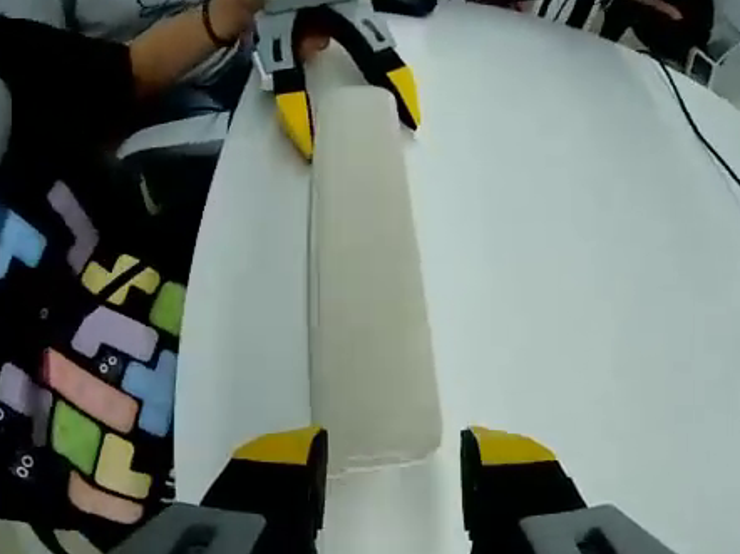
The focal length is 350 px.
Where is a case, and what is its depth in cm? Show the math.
Location: (367, 273)
Endpoints: (310, 286), (421, 271)
Size in the image = √((421 − 310)² + (286 − 271)²) = 112 px
True size ≈ 5.6 cm
Distance = focal length × true size / size in the image = 350 × 5.6 / 112 = 17.5 cm
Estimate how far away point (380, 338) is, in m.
0.160
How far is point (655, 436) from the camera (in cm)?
17.3
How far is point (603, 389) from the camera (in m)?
0.185
